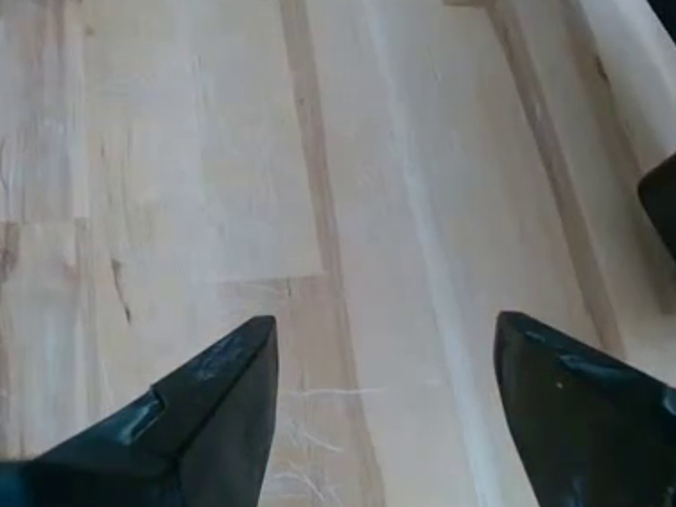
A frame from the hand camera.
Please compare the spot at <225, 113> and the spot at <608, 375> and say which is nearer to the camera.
The spot at <608, 375>
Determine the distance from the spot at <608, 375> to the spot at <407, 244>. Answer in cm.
17.4 cm
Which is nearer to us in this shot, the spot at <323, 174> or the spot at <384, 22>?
The spot at <323, 174>
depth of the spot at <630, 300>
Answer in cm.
27.6 cm
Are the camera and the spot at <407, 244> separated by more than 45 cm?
No
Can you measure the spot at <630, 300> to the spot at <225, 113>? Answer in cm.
20.6 cm
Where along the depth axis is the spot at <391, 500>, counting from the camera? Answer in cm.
21.4 cm
